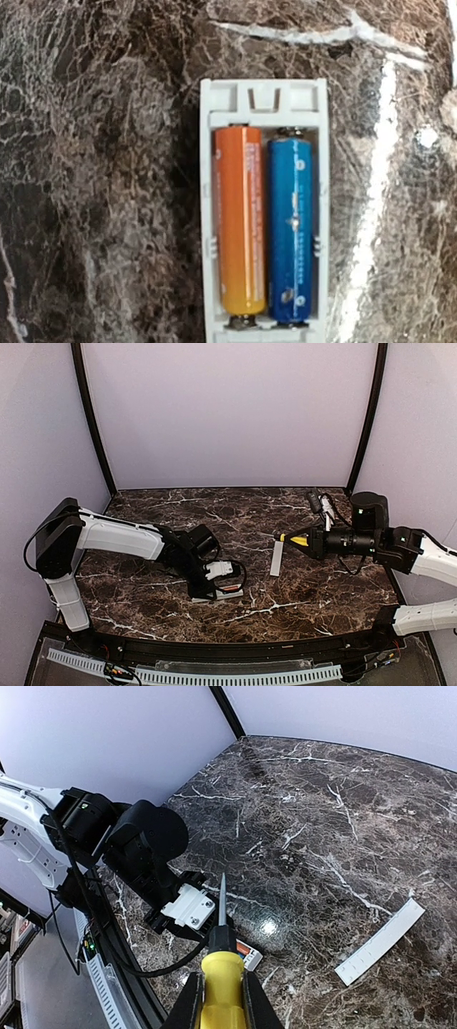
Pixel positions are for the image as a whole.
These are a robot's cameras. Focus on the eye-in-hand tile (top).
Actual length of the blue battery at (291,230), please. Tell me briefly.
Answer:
42 millimetres or so.
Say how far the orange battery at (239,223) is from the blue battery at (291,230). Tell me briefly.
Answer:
About 11 millimetres apart.
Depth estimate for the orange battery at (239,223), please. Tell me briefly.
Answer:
Its depth is about 74 millimetres.
